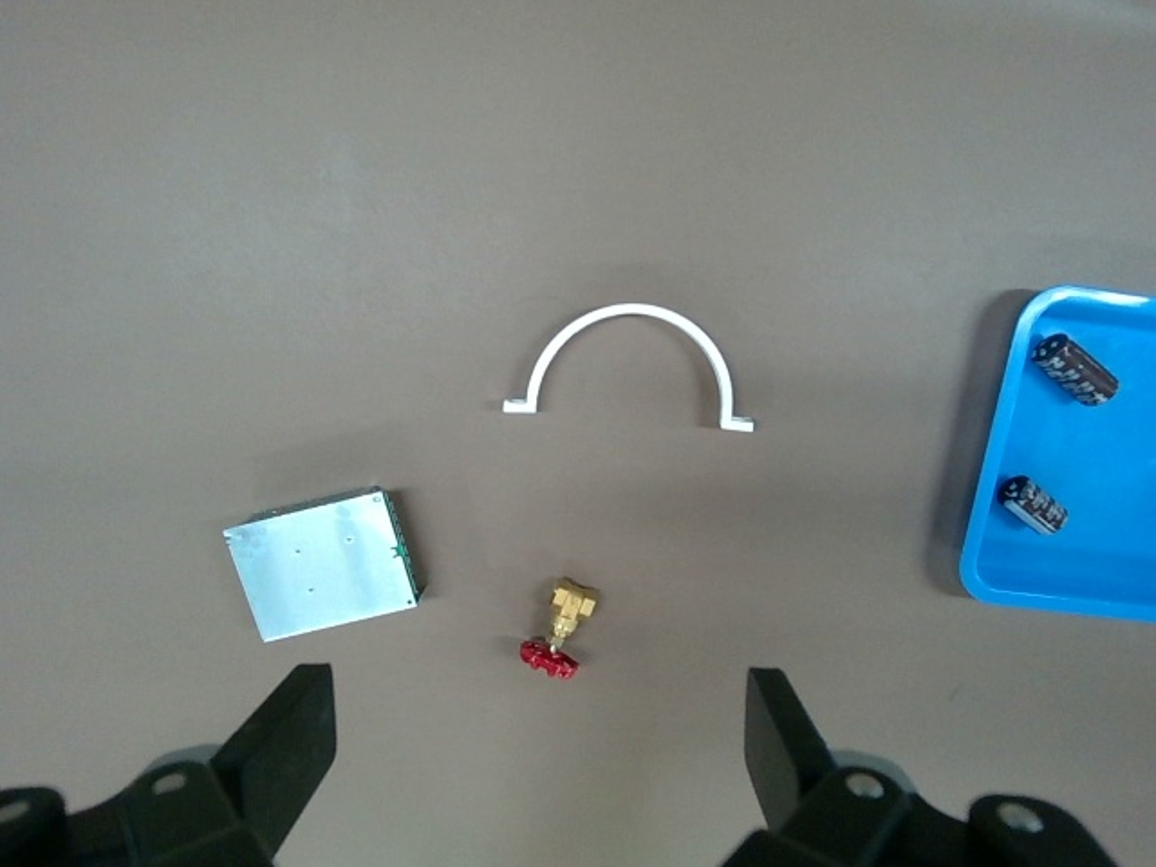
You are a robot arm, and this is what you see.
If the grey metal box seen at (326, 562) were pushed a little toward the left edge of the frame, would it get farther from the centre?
yes
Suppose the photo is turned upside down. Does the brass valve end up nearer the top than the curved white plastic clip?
yes
